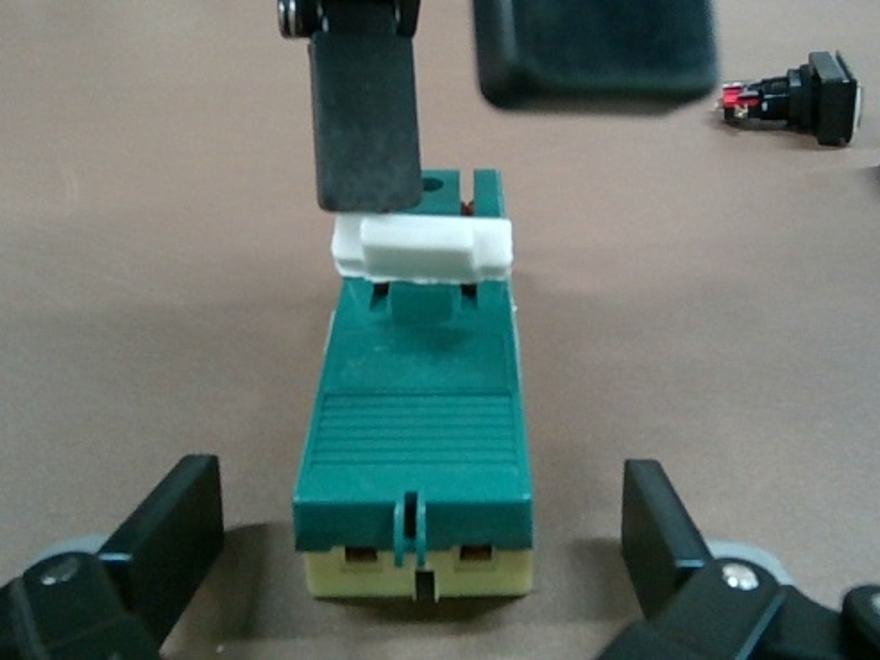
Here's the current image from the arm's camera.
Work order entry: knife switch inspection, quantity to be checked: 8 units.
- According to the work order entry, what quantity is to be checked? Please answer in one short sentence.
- The quantity to be checked is 8 units.
- Check the wrist cam and decide if the hand goes up or down to aim at the load switch at 415,419.
- up
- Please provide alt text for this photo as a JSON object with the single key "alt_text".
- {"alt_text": "A green and cream device with a white handle on a brownish surface, with black gripper parts around it and a small black component with red parts at the upper right."}
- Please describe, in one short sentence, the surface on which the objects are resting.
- The objects are resting on a plain, brownish surface.
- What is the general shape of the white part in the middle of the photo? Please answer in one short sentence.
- The white part is a horizontal bar with a raised middle section.
